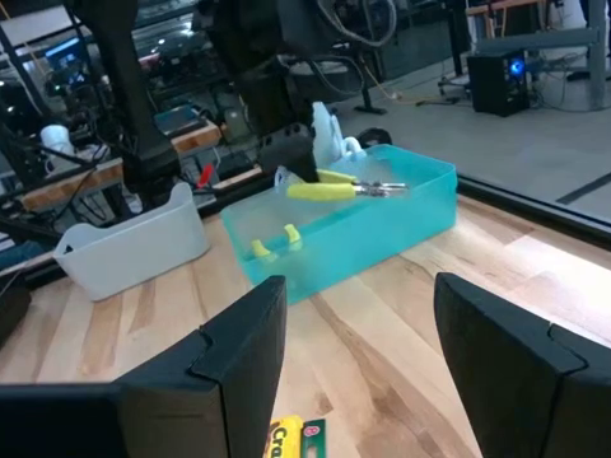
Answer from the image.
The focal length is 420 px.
How far does the TCP still need to travel forward to reach the level of the teal tray @ (360, 229) (centimetres)?
29.9 centimeters
